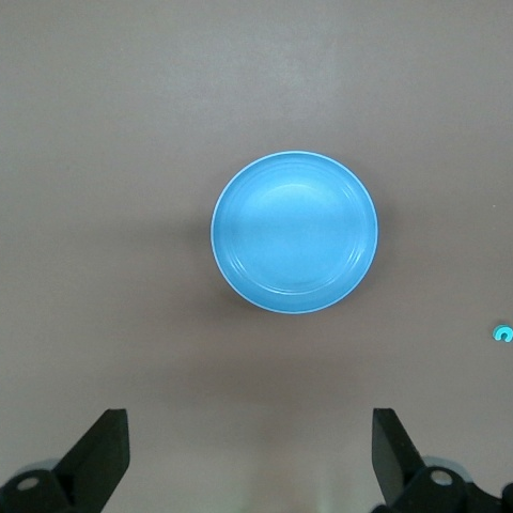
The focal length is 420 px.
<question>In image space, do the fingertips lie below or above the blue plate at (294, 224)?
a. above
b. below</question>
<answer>b. below</answer>
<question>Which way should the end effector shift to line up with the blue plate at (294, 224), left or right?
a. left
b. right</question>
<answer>b. right</answer>
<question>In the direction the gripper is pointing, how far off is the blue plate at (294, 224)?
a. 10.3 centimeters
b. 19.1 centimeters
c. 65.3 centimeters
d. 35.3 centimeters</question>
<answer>d. 35.3 centimeters</answer>
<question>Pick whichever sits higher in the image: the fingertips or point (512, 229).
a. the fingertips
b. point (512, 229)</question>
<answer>b. point (512, 229)</answer>
